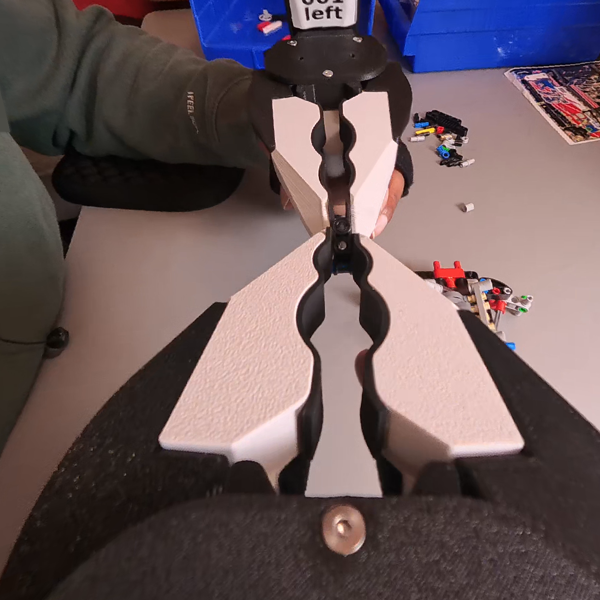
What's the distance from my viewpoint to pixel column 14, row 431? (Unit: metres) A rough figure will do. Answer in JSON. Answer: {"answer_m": 0.27}
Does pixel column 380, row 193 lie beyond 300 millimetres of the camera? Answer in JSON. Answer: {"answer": false}
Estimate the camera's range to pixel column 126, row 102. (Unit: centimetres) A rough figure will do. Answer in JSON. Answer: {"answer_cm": 35}
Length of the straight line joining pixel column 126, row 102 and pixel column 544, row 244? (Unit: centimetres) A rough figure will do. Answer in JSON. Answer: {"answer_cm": 40}
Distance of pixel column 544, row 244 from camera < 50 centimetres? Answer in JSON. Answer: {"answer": true}
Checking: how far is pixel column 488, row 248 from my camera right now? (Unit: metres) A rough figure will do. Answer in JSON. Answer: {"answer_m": 0.31}
